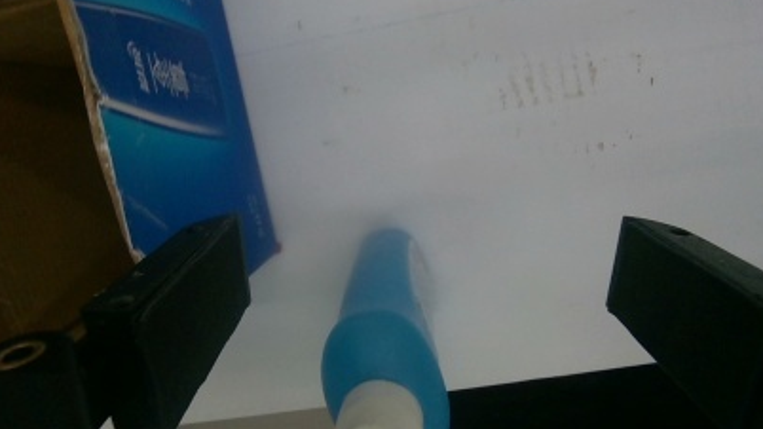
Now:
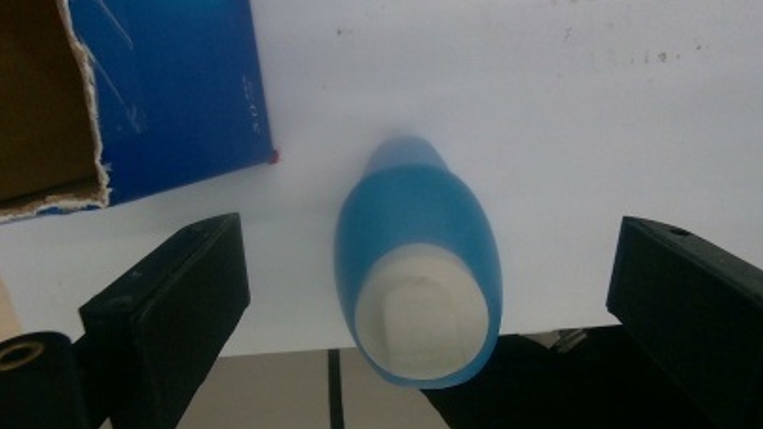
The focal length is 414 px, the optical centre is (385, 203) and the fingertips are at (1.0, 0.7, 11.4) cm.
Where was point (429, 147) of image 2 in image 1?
[407, 235]
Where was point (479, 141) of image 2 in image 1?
[451, 225]
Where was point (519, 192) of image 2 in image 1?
[489, 265]
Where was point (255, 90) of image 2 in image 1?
[259, 201]
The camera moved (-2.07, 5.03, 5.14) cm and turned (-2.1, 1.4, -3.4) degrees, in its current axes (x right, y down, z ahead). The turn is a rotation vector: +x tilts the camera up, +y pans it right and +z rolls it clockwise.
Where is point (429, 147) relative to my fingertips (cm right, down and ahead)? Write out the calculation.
Same point in image 1: (407, 235)
Lens distortion: small
Corrected for the turn = (407, 235) rotated by (2.1, -1.4, 3.4) degrees = (395, 221)
Shift in y = 221 - 147 = 74 px
Pixels from centre = 221 - 203 = 18 px
Depth = (focal length * move down - pixels from centre * move ahead) / shift = (414 * 5.03 - 18 * 5.14) / 74 = (2082.42 - 92.52) / 74 = 1989.9 / 74 = 26.9 cm
Right of the camera = (x - centre x) * depth / focal length = (429 - 385) * 26.9 / 414 = 2.9 cm
Down from the camera = (y - centre y) * depth / focal length = (147 - 203) * 26.9 / 414 = -3.6 cm
Offset = (right, down, depth) - fingertips = (2.9, -3.6, 26.9) - (1.0, 0.7, 11.4) = (1.9, -4.3, 15.5) cm
Would the fingertips close on that exact spot? no
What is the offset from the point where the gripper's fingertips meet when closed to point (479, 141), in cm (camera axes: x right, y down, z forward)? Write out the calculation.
Same point in image 1: (451, 225)
Lens distortion: small
Corrected for the turn = (451, 225) rotated by (2.1, -1.4, 3.4) degrees = (440, 213)
Shift in y = 213 - 141 = 72 px
Pixels from centre = 213 - 203 = 10 px
Depth = (focal length * move down - pixels from centre * move ahead) / shift = (414 * 5.03 - 10 * 5.14) / 72 = (2082.42 - 51.4) / 72 = 2031.02 / 72 = 28.2 cm
Right of the camera = (x - centre x) * depth / focal length = (479 - 385) * 28.2 / 414 = 6.4 cm
Down from the camera = (y - centre y) * depth / focal length = (141 - 203) * 28.2 / 414 = -4.2 cm
Offset = (right, down, depth) - fingertips = (6.4, -4.2, 28.2) - (1.0, 0.7, 11.4) = (5.4, -4.9, 16.8) cm
Would the fingertips close on that exact spot? no
